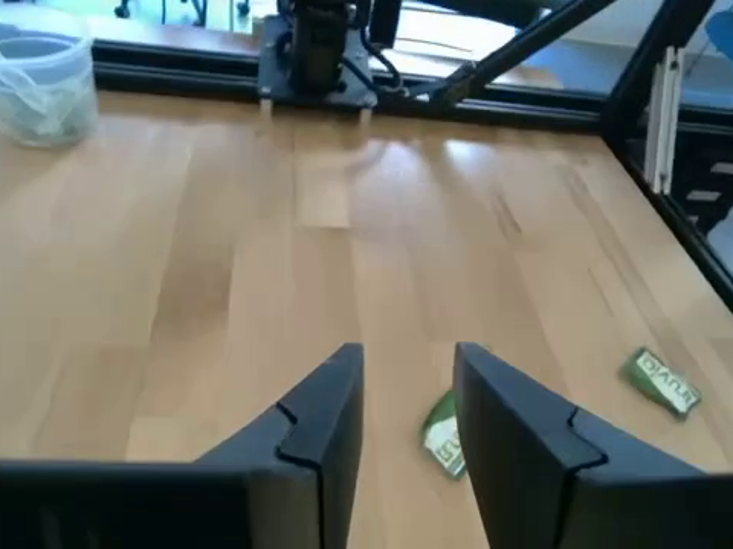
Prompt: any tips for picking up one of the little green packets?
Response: Grip gently, low to the table

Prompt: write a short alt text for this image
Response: A robot gripper's view of a workbench with two small green packets and a plastic tub.

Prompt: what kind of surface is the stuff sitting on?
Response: A light wooden tabletop

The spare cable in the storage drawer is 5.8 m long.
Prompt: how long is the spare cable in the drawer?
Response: 5.8 m

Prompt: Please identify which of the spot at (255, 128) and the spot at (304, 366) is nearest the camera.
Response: the spot at (304, 366)

